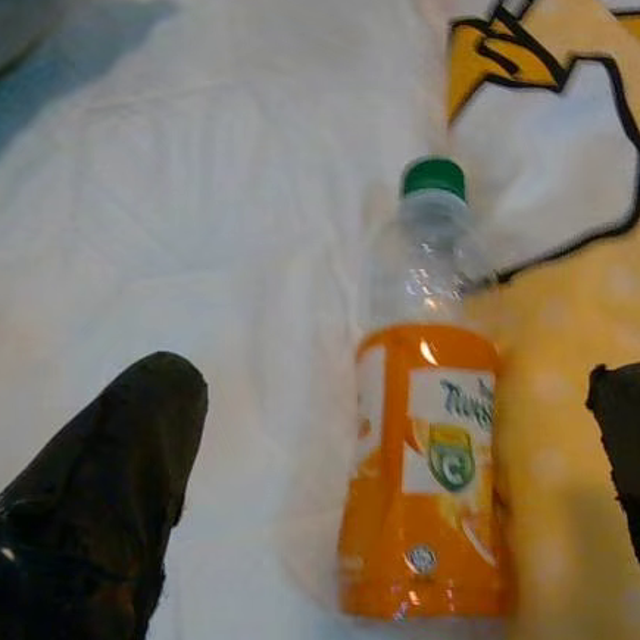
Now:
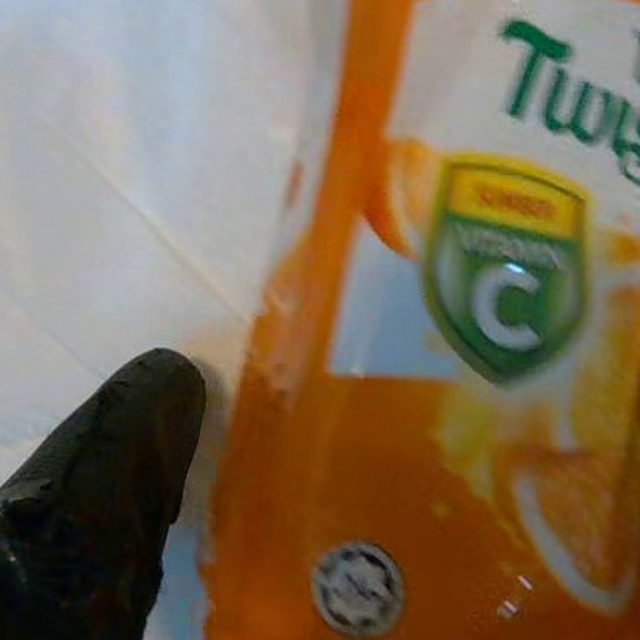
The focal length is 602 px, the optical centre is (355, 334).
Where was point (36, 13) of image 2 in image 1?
[198, 338]
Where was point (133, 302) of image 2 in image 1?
[240, 467]
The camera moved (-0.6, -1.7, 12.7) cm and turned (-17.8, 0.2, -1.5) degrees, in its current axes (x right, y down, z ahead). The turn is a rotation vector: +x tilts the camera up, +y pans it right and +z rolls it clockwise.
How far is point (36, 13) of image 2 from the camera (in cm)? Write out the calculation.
In image 1: (198, 338)
Lens distortion: small
Corrected for the turn = (198, 338) rotated by (17.8, -0.2, 1.5) degrees = (190, 141)
Disparity in x = 190 − 36 = 154 px
Pixels from centre = 190 − 355 = -165 px
Depth = (focal length × move right − pixels from centre × move ahead) ÷ disparity = (602 × (-0.6) − (-165) × 12.7) ÷ 154 = (-361.2 − (-2095.5)) ÷ 154 = 1734.3 ÷ 154 = 11.3 cm
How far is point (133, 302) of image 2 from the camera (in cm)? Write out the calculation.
In image 1: (240, 467)
Lens distortion: small
Corrected for the turn = (240, 467) rotated by (17.8, -0.2, 1.5) degrees = (239, 275)
Disparity in x = 239 − 133 = 106 px
Pixels from centre = 239 − 355 = -116 px
Depth = (focal length × move right − pixels from centre × move ahead) ÷ disparity = (602 × (-0.6) − (-116) × 12.7) ÷ 106 = (-361.2 − (-1473.2)) ÷ 106 = 1112 ÷ 106 = 10.5 cm
